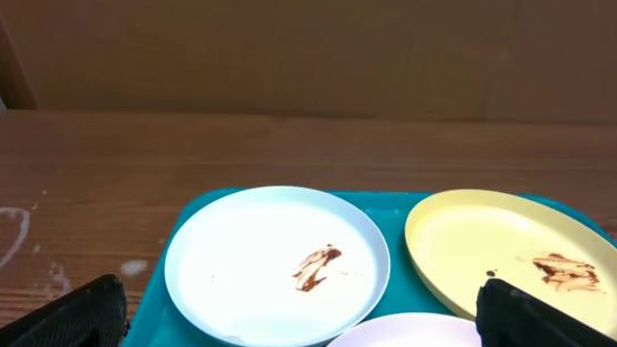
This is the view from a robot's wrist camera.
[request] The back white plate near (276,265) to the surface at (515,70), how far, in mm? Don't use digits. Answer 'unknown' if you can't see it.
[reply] five hundred seven millimetres
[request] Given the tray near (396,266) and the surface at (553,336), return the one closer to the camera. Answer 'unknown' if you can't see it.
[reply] the surface at (553,336)
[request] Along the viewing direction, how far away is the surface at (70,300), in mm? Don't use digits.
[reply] seventy-five millimetres
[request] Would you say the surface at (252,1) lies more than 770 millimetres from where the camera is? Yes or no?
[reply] no
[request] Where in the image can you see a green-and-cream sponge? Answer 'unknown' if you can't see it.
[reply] unknown
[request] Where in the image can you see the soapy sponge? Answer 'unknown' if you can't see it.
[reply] unknown
